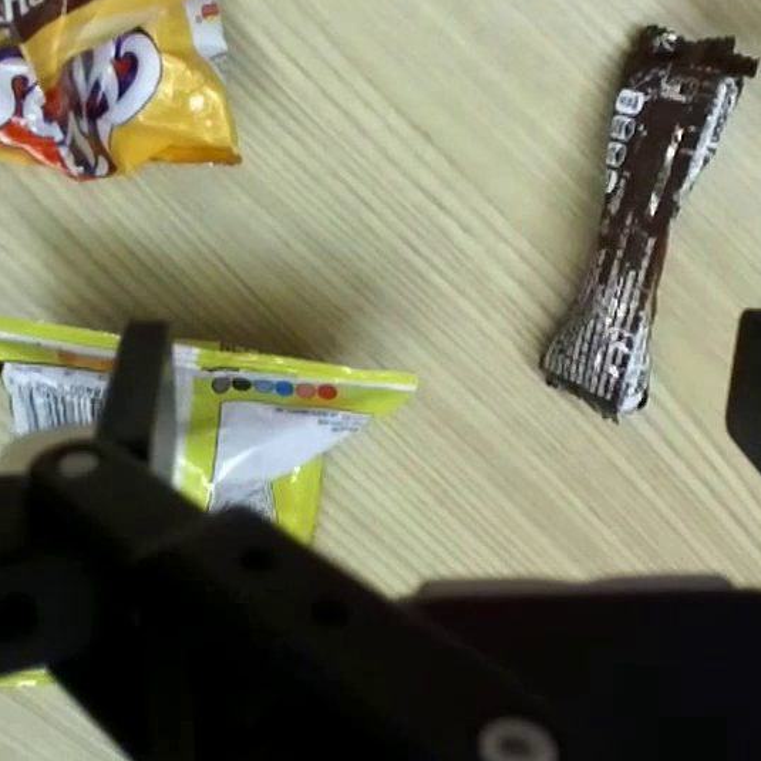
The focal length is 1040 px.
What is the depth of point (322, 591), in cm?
8.9
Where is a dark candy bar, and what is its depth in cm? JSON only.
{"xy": [682, 77], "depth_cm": 31.4}
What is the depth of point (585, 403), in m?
0.34
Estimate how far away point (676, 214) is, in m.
0.32
